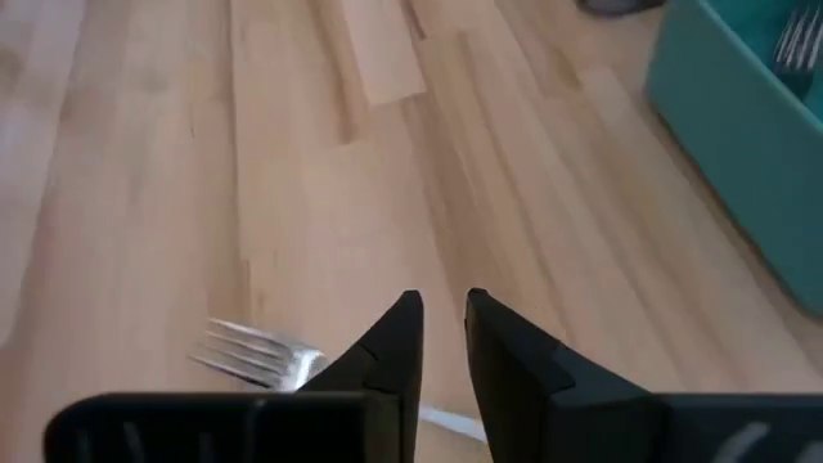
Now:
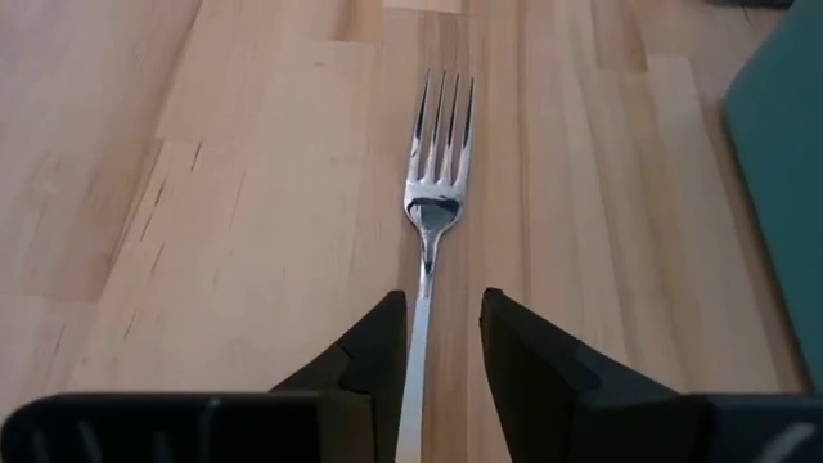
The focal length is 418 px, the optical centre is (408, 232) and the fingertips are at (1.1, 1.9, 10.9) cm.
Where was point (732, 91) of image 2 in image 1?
[649, 81]
